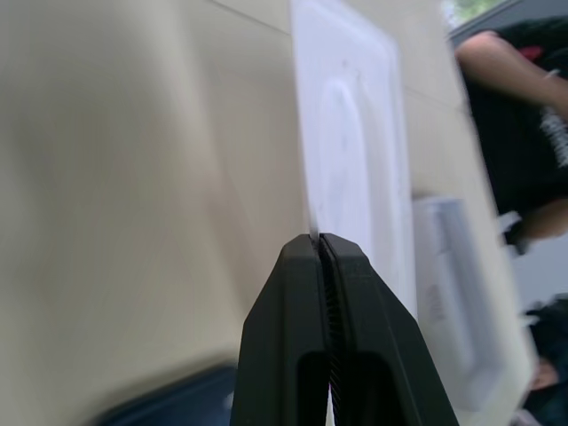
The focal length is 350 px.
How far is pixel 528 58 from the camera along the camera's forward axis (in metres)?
0.873

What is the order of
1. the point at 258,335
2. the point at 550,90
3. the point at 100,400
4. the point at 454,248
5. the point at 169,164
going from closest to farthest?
the point at 258,335 → the point at 100,400 → the point at 169,164 → the point at 454,248 → the point at 550,90

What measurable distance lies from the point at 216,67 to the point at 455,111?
0.426 metres

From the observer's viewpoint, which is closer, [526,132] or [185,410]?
[185,410]

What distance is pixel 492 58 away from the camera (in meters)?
0.825

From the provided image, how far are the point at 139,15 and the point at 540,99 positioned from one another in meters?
0.977

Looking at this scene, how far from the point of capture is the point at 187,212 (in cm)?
16.1

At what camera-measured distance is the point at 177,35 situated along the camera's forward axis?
17.5cm

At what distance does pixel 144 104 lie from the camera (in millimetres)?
156

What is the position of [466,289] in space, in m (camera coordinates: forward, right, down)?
(0.356, 0.188, 0.077)

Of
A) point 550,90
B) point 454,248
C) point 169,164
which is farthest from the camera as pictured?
point 550,90

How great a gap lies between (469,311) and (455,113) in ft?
0.953

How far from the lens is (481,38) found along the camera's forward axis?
0.822 m

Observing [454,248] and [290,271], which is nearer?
[290,271]

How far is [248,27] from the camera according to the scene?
0.211m

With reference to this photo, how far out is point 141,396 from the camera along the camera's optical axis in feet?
0.421

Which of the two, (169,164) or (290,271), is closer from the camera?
(290,271)

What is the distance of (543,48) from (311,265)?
43.67 inches

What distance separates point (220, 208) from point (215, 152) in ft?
0.095

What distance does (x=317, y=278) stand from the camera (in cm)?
7.1

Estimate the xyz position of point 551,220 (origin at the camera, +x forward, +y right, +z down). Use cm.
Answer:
(86.4, 67.3, 1.5)

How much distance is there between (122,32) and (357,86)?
110 mm

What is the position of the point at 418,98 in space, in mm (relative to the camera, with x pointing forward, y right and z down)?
(393, 153, -131)
